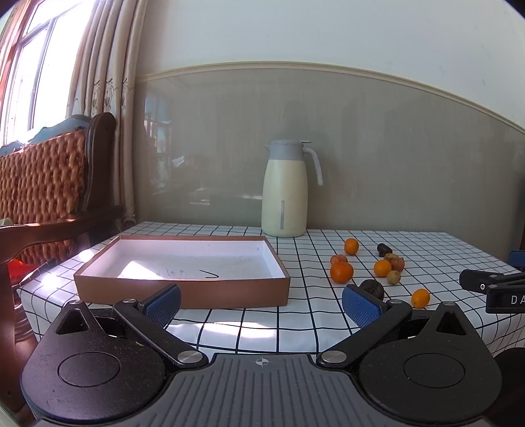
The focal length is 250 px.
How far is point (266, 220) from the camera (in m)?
0.702
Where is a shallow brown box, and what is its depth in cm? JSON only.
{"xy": [217, 272], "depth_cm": 45.1}
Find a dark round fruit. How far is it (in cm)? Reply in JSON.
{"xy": [383, 249], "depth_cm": 54.3}
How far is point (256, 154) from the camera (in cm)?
78.4
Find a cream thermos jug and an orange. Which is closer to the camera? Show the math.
Cream thermos jug: at (285, 189), depth ≈ 66.2 cm
Orange: at (341, 272), depth ≈ 41.1 cm
Compare the depths: 41.1 < 66.2
Answer: orange
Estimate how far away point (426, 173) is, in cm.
75.2
